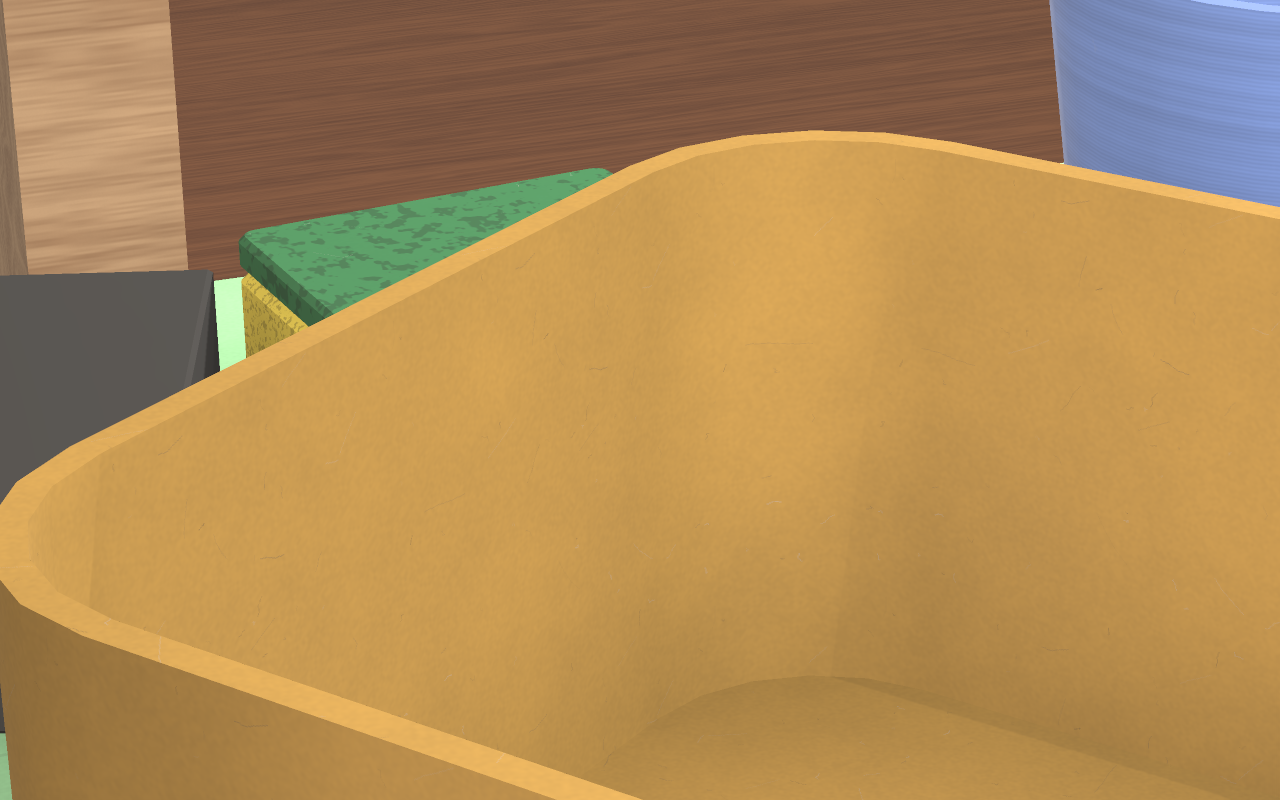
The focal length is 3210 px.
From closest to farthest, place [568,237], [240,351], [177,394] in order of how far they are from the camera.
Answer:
[177,394] → [568,237] → [240,351]

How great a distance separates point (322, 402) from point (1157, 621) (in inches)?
4.75

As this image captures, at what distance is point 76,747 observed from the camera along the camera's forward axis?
0.296m

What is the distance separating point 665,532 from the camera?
0.423m

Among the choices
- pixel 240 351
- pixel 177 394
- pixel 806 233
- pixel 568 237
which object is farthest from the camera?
pixel 240 351

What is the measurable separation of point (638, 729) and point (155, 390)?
97mm

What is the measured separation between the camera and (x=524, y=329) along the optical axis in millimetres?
385

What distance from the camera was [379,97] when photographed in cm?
334.8

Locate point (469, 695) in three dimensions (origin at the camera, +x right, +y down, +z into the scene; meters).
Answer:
(-0.021, 0.036, 0.393)

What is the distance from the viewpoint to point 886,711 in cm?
43.4

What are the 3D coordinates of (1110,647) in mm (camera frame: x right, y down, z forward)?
(61, 32, 419)

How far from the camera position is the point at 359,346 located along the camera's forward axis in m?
0.358

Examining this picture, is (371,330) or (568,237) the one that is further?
(568,237)

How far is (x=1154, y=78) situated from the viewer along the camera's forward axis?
0.429 m

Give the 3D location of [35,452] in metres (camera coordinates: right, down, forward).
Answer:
(-0.086, 0.007, 0.457)

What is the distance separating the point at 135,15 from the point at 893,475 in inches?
53.25

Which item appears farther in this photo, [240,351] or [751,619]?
[240,351]

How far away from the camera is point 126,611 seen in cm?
33.5

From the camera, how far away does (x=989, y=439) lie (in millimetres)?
419

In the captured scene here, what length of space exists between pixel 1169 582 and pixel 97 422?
0.158m

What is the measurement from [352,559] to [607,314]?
0.053m

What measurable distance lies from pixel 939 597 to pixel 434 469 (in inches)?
3.44
